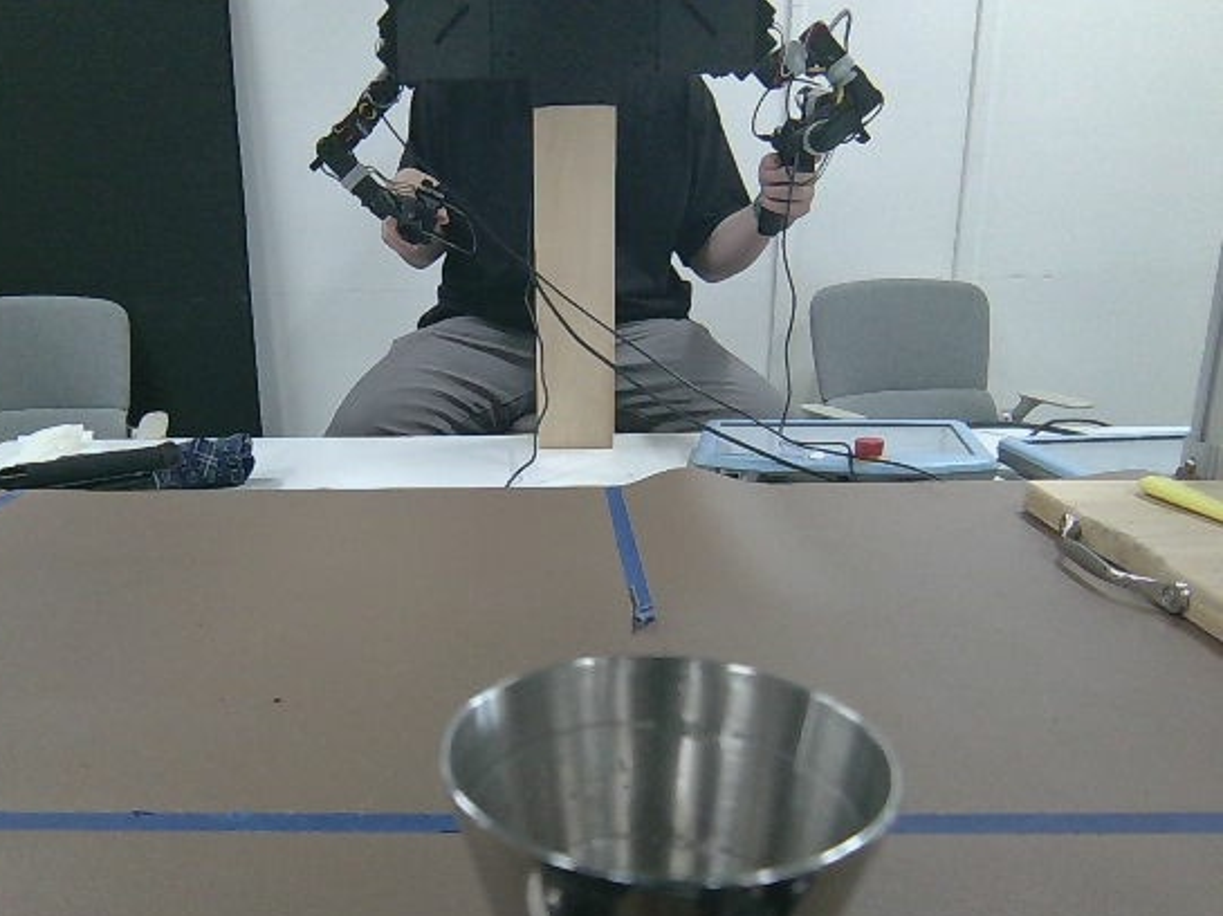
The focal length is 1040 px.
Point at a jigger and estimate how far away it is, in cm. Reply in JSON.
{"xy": [672, 816], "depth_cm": 13.5}
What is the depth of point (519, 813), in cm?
13.0
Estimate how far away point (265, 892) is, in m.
0.28
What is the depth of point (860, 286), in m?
2.30
